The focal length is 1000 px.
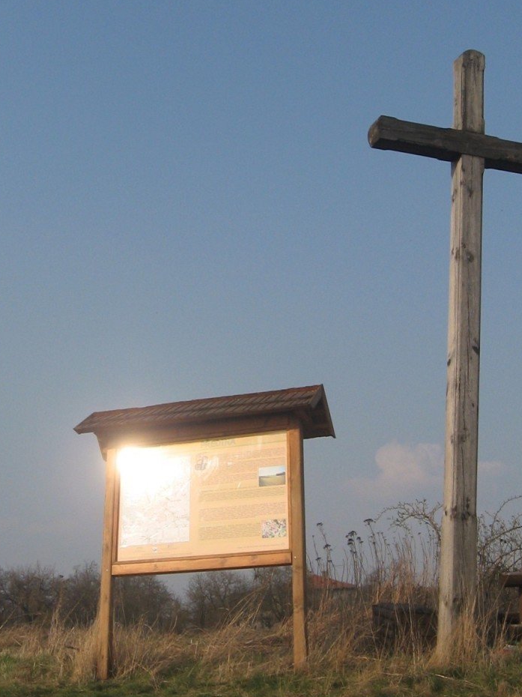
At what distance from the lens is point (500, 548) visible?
13073 millimetres

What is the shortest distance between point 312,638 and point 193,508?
6.40ft

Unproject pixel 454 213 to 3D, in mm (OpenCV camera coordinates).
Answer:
(2204, -1549, 11530)

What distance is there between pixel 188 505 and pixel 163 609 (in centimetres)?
611

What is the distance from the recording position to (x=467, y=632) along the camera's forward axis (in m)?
10.1

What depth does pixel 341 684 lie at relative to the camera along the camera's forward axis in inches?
372

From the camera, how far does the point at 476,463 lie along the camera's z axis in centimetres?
1080

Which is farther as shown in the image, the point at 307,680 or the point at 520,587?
the point at 520,587

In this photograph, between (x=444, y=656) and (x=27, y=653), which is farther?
(x=27, y=653)

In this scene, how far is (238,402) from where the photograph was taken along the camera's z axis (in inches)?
459

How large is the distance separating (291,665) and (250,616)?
7.24 ft

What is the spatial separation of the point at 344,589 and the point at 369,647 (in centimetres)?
198

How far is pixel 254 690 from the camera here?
9535mm

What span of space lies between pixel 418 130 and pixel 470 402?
309 cm

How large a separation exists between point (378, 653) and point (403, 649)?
295mm

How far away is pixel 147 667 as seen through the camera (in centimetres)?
1105

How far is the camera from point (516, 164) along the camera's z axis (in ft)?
38.6

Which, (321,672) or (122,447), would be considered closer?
(321,672)

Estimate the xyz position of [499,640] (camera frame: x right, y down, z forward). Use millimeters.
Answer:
(2385, 2930, 10344)

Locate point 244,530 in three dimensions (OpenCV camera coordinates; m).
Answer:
(-0.19, 2.04, 11.28)

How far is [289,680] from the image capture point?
9743mm
